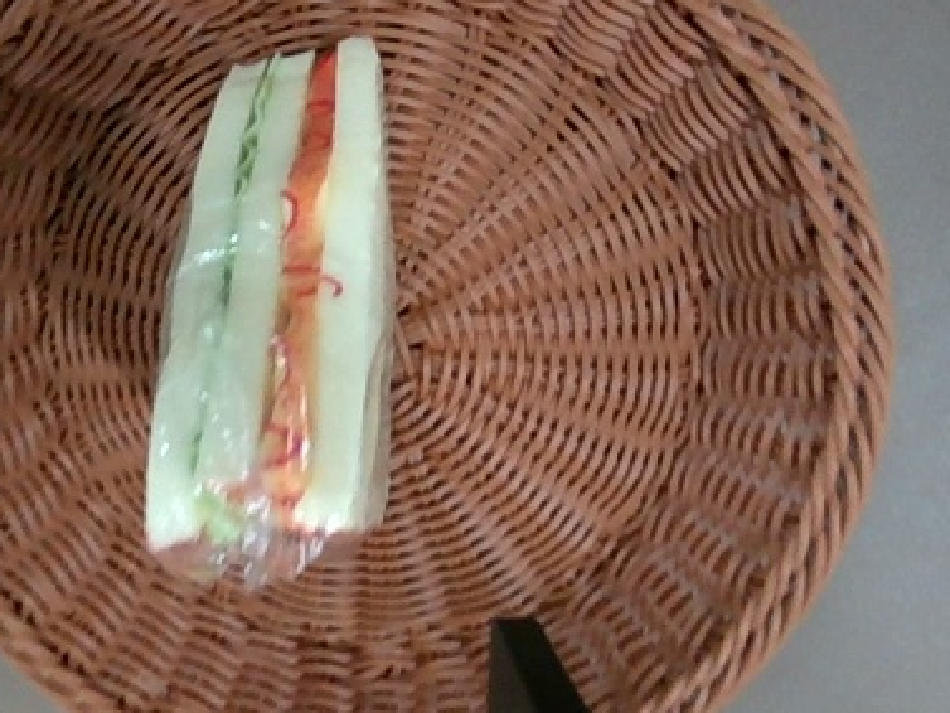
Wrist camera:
Is it a move to the right to line the TCP up with the basket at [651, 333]? Reply YES or NO.
YES
In gripper-forward terms, how far away is the basket from the tips? Use m. A rough figure will do. Leave out the unit.
0.15
